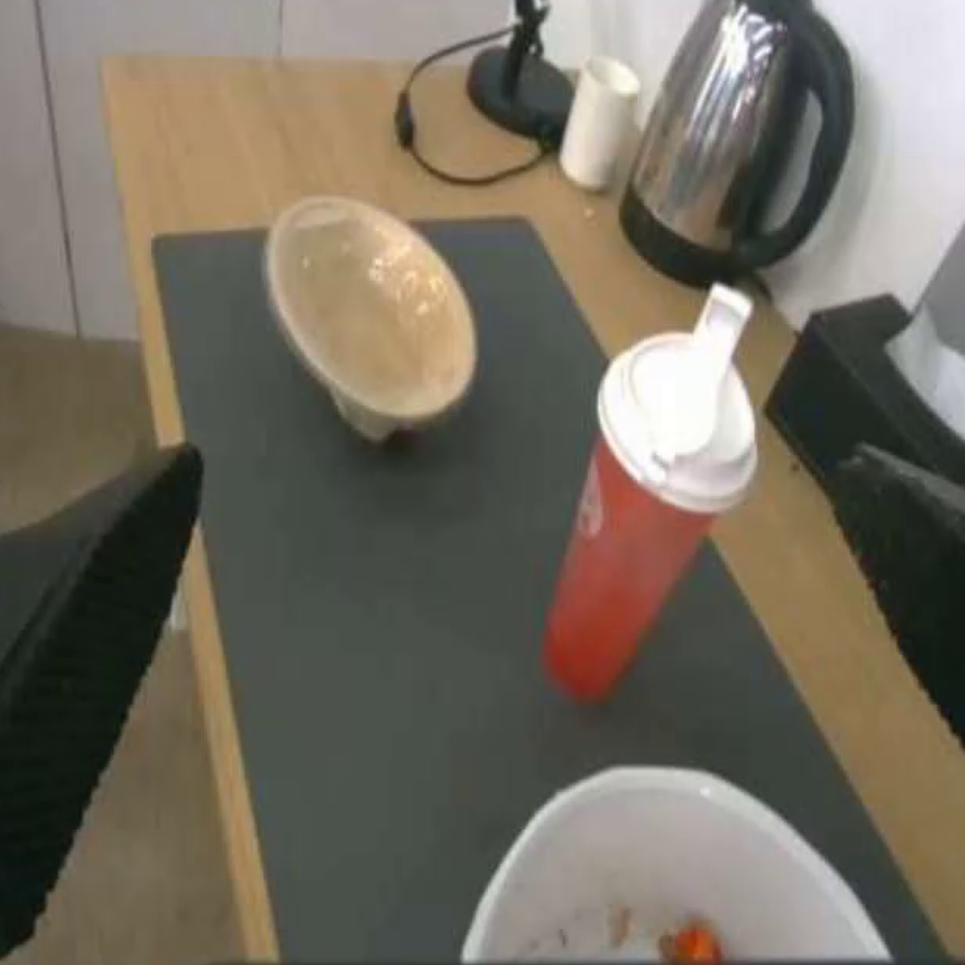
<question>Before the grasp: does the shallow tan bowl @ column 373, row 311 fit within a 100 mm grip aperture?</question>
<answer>Nope</answer>
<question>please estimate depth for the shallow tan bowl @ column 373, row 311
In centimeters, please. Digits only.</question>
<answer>64.8</answer>
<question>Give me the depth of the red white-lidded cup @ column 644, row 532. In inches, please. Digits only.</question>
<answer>16.2</answer>
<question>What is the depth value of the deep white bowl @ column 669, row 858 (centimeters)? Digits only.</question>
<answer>41.5</answer>
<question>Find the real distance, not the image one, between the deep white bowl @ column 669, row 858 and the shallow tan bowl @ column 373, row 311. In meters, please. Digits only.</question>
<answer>0.398</answer>
